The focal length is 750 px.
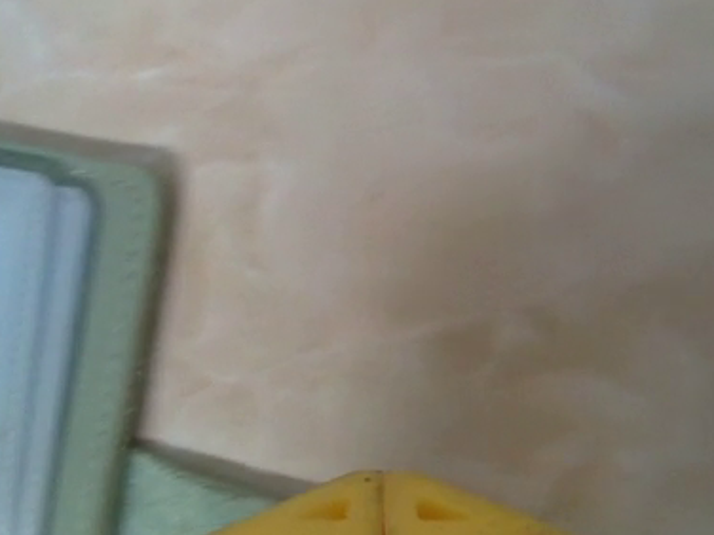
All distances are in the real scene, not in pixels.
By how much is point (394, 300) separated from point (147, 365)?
0.040 m

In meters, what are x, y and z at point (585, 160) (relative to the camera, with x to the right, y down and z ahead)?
(0.029, -0.014, 0.095)

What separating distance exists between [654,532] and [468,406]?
0.092 feet

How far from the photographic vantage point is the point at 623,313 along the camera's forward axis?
94mm

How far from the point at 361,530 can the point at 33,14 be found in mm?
94

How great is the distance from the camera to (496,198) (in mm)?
98

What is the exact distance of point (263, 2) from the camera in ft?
0.348

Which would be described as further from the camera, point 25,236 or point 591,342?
point 25,236

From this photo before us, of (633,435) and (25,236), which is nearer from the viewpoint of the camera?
(633,435)

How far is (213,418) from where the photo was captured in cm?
11.3

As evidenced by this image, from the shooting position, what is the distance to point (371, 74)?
0.335 ft

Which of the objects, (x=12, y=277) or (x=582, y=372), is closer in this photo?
(x=582, y=372)

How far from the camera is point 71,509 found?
0.380 ft

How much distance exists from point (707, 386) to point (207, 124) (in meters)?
0.077

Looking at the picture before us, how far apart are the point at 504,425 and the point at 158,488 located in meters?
0.053

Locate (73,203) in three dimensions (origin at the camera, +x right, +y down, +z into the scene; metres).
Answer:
(-0.043, -0.010, 0.114)

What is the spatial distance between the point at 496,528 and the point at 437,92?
55 mm

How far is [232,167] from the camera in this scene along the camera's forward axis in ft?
0.358

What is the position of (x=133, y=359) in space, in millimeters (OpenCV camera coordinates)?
(-34, 14, 114)

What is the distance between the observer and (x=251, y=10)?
107 mm

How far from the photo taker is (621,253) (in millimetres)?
94
